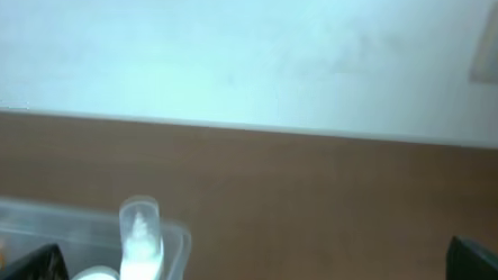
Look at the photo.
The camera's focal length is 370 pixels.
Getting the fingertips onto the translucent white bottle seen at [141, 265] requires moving seven centimetres left, thirteen centimetres down and thirteen centimetres forward.
